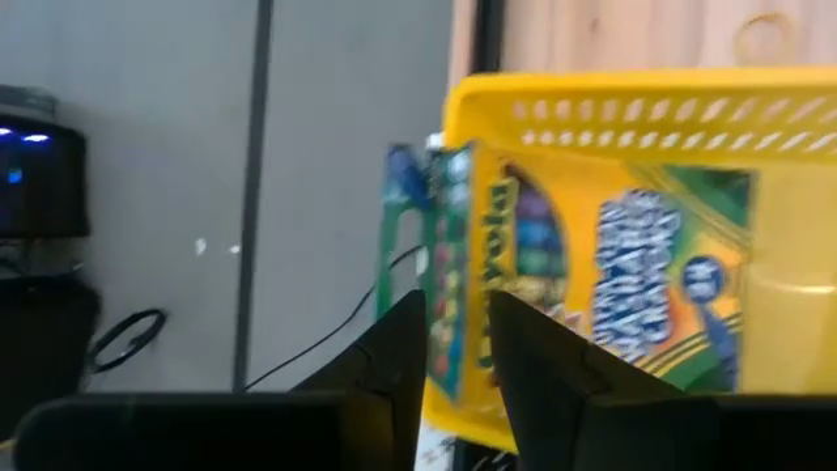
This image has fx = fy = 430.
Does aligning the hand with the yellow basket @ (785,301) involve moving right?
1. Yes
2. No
1

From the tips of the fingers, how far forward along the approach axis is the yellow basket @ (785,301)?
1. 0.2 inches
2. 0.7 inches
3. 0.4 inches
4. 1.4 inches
4

